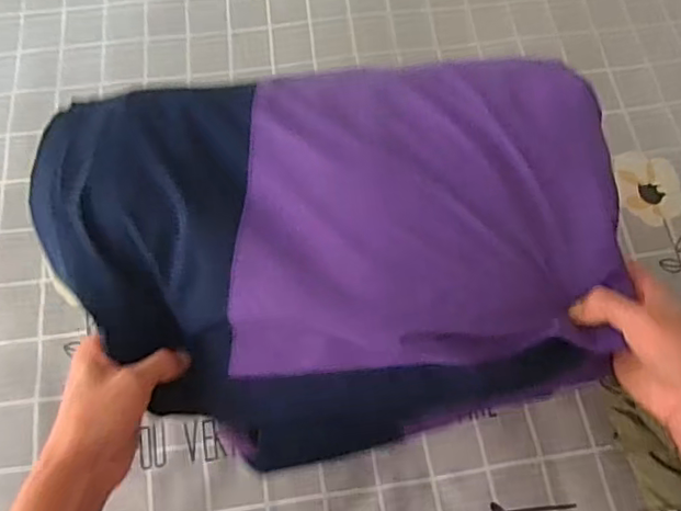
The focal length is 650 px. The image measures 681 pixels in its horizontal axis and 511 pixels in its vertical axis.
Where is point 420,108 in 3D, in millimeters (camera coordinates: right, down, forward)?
(55, -101, 446)

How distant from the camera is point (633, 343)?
420mm

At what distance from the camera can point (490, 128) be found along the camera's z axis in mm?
438

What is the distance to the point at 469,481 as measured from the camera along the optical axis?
0.56m

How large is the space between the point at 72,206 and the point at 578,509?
469 mm

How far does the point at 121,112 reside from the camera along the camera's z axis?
0.46 meters

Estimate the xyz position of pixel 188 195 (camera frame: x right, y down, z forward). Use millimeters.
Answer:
(-100, -39, 424)

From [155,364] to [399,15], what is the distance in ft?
1.74

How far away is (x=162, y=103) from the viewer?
18.10 inches

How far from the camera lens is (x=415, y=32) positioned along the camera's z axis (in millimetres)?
759

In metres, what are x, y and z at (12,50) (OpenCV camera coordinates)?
(-0.375, -0.234, 0.744)

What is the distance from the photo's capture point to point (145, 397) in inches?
16.36

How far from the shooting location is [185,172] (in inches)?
16.92

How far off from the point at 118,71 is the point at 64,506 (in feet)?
1.67

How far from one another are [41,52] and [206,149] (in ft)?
1.39

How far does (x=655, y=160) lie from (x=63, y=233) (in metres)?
0.59

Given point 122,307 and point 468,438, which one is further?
point 468,438

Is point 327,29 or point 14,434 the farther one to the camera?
point 327,29

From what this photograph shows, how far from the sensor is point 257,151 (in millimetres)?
433

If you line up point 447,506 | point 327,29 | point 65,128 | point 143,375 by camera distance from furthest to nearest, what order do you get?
point 327,29, point 447,506, point 65,128, point 143,375

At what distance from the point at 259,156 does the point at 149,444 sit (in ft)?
0.95

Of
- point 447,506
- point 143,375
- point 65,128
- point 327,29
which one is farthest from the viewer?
point 327,29

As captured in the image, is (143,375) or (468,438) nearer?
(143,375)
